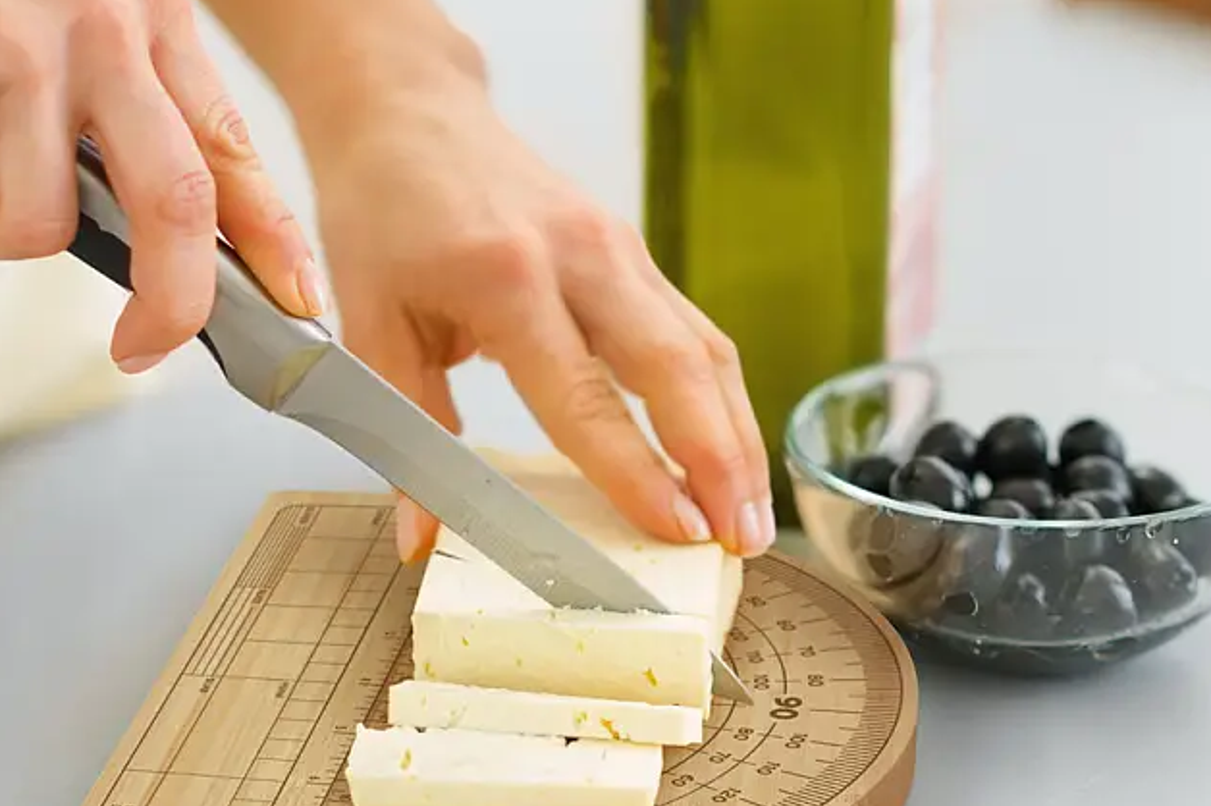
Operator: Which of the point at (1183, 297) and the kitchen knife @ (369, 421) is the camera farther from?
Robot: point at (1183, 297)
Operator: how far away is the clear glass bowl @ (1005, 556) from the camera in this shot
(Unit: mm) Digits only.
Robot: 758
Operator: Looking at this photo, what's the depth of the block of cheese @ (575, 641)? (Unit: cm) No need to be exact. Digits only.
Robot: 73
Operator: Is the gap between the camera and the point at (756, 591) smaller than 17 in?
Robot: no
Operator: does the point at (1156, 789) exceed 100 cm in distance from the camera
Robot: no
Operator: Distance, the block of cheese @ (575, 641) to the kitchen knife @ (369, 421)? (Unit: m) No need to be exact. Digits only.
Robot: 0.07
